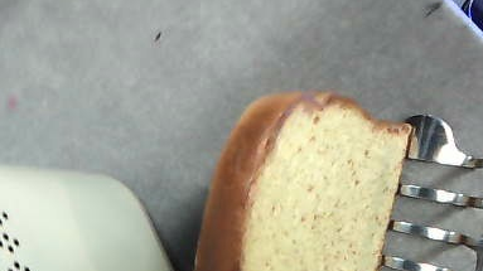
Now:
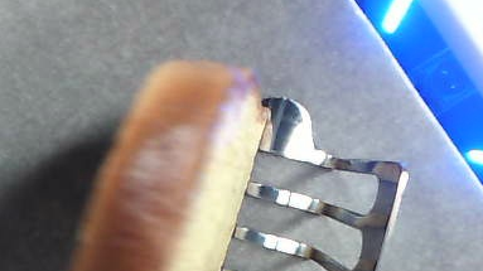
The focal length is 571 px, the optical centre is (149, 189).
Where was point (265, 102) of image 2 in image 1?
[409, 120]
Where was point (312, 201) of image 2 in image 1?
[456, 195]
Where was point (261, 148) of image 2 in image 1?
[409, 156]
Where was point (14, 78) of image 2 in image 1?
[213, 125]
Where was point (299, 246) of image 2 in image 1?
[448, 233]
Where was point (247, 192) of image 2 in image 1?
[400, 192]
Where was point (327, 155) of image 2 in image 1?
[467, 157]
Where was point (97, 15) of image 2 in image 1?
[271, 72]
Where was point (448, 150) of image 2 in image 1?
out of view
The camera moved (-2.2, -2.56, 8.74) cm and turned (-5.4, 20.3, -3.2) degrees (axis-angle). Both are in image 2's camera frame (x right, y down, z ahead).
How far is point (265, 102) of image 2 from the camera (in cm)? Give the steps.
In image 1: (409, 120)
Lens distortion: small
Without the rotation = (409, 120) rotated by (5.4, -20.3, 3.2) degrees = (197, 81)
Disparity in x = 197 - 265 = -68 px
Pixels from centre = 197 - 149 = 48 px
Depth = (focal length × move right - pixels from centre × move ahead) / disparity = (571 × (-2.2) - 48 × 8.74) / (-68) = (-1256.2 - 419.52) / (-68) = -1675.72 / (-68) = 24.6 cm
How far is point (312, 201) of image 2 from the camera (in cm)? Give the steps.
In image 1: (456, 195)
Lens distortion: small
Without the rotation = (456, 195) rotated by (5.4, -20.3, 3.2) degrees = (230, 153)
Disparity in x = 230 - 312 = -82 px
Pixels from centre = 230 - 149 = 81 px
Depth = (focal length × move right - pixels from centre × move ahead) / disparity = (571 × (-2.2) - 81 × 8.74) / (-82) = (-1256.2 - 707.94) / (-82) = -1964.14 / (-82) = 24.0 cm
